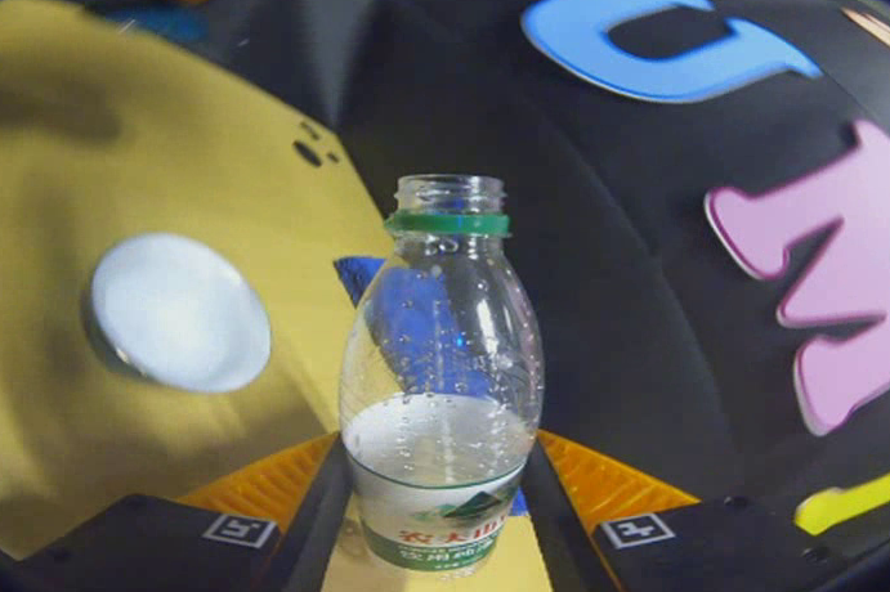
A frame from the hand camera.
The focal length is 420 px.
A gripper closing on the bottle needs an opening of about 5.8 cm.
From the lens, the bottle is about 11.0 cm away.
